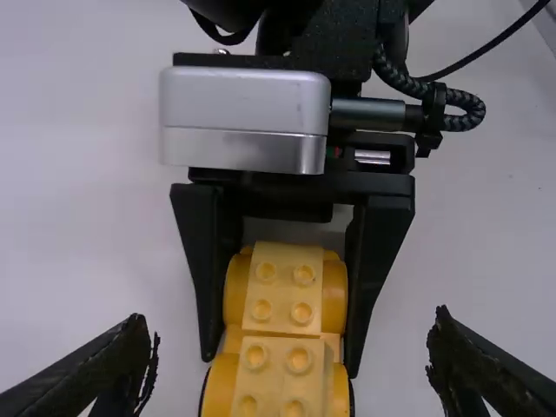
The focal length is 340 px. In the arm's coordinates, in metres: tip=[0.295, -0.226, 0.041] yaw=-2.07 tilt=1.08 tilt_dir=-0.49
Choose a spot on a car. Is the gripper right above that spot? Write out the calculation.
Car: pixel (282, 287)
Spot straight below the gripper: (290, 363)
Gap right in the image ≈ -0.002 m
Gap up in the image ≈ 0.031 m
Image right, in the arm's axes = (cos(yaw), sin(yaw)) = (cos(-2.07), sin(-2.07)) = (-0.479, -0.878)
Image up, in the arm's axes = (-sin(yaw), cos(yaw)) = (0.878, -0.479)
Move = gap right × image right + gap up × image up = -0.002 × (-0.479, -0.878) + 0.031 × (0.878, -0.479) = (0.028, -0.013) m
Target = tip + move = (0.295, -0.226) + (0.028, -0.013) = (0.323, -0.239) m
Length of the move = √(0.028² + (-0.013)²) = 0.031 m
Lined up (within 0.02 m)? 0.031 ≥ 0.02, so no
